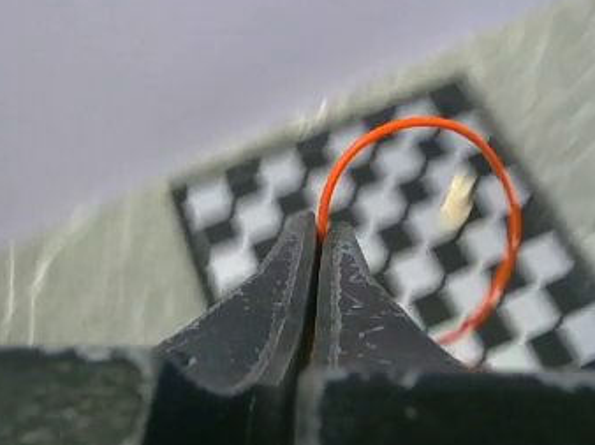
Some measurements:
Q: How far back from the lens is the spot at pixel x=347, y=278? Give it in centimetres.
A: The spot at pixel x=347, y=278 appears at a camera distance of 10.8 cm.
Q: Depth to the spot at pixel x=249, y=124, please. Give it in centimetres.
A: The camera's distance to the spot at pixel x=249, y=124 comes out to 70.8 cm.
Q: In this photo, does the spot at pixel x=314, y=58 lie less than 100 cm from the point the shot was taken from? Return a boolean.
A: True
Q: depth check: the spot at pixel x=305, y=284 vs the spot at pixel x=555, y=282, which is farther
A: Of the spot at pixel x=305, y=284 and the spot at pixel x=555, y=282, the more remote from the camera is the spot at pixel x=555, y=282.
